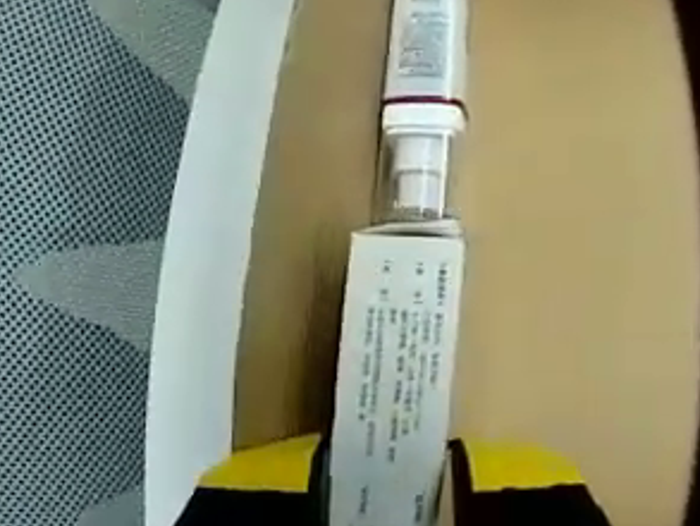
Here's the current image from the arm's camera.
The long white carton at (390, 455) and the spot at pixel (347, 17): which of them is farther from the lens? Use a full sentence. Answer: Ranking the long white carton at (390, 455) and the spot at pixel (347, 17) by depth, the farther comes out as the spot at pixel (347, 17).
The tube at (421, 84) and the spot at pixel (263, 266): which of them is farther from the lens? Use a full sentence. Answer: Ranking the tube at (421, 84) and the spot at pixel (263, 266) by depth, the farther comes out as the tube at (421, 84).
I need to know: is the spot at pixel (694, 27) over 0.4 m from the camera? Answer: No.
